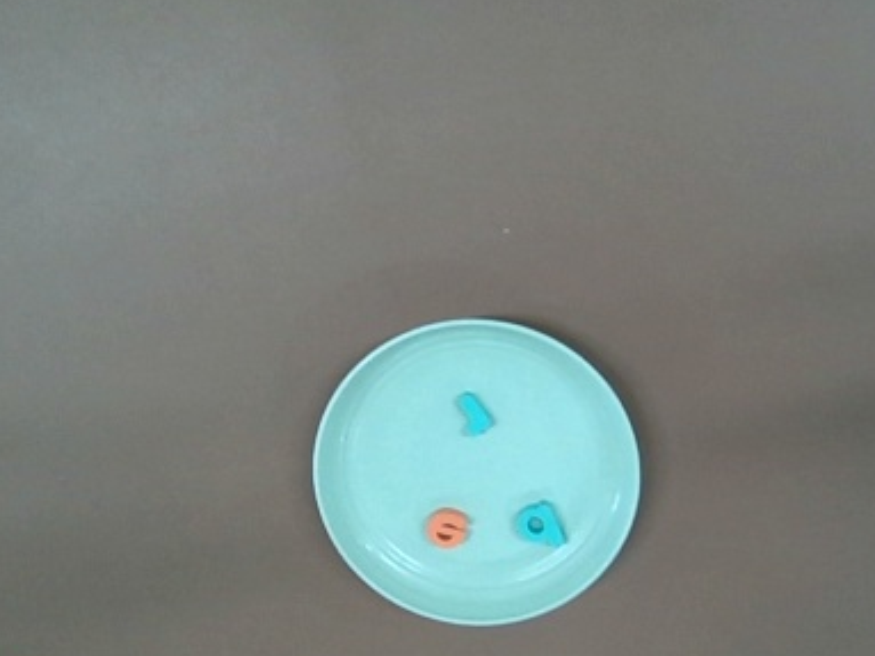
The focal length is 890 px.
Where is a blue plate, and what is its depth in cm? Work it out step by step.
Location: (480, 419)
Edges: (314, 473), (638, 473)
Span in pixels = 638 - 314 = 324 px
Real span: about 19.8 cm
Distance = focal length * real span / span in pixels = 890 * 19.8 / 324 = 54.4 cm
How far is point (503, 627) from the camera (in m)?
0.595
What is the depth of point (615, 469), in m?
0.542
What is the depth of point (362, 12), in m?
0.483
